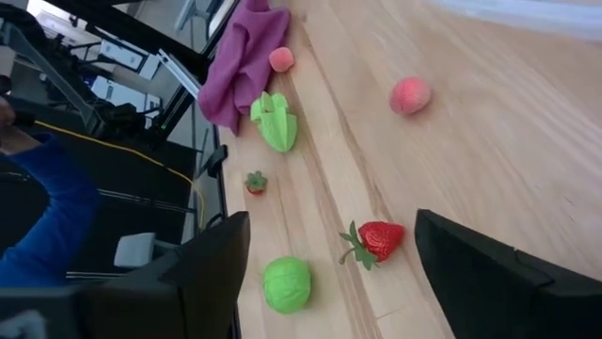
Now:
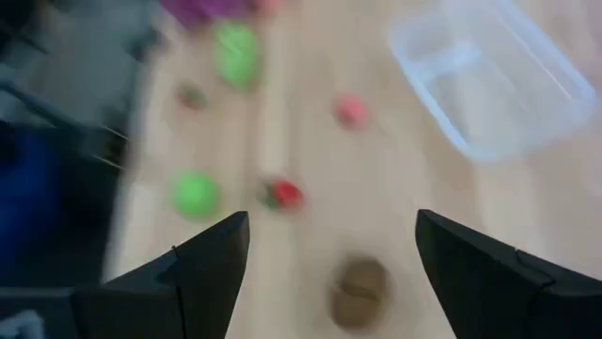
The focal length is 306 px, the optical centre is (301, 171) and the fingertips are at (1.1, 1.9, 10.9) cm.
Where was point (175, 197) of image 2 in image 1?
[266, 293]
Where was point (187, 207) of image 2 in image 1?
[277, 303]
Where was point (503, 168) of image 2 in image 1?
out of view
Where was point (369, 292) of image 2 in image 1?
out of view
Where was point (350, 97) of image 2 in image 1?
[406, 81]
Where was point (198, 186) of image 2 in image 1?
[282, 274]
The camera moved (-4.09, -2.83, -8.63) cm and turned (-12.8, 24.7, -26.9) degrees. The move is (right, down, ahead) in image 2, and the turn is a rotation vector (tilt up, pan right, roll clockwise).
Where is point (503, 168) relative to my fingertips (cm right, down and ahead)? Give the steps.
Match in image 1: out of view, so can't triangulate
Depth ~ 29.4 cm
Right of the camera ~ 19.6 cm
Down from the camera ~ -0.3 cm
From the fingertips = (right, down, depth) - fingertips = (19.6, -0.3, 29.4) - (1.1, 1.9, 10.9) = (18.5, -2.2, 18.5) cm
Between the fingers? no
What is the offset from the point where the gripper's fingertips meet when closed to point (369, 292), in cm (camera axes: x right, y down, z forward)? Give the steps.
Match in image 1: out of view, so can't triangulate
Depth ~ 27.3 cm
Right of the camera = (x - centre x) * depth / focal length = (369 - 301) * 27.3 / 306 = 6.1 cm
Down from the camera = (y - centre y) * depth / focal length = (292 - 171) * 27.3 / 306 = 10.8 cm
From the fingertips = (right, down, depth) - fingertips = (6.1, 10.8, 27.3) - (1.1, 1.9, 10.9) = (5.0, 8.9, 16.4) cm
Between the fingers? no
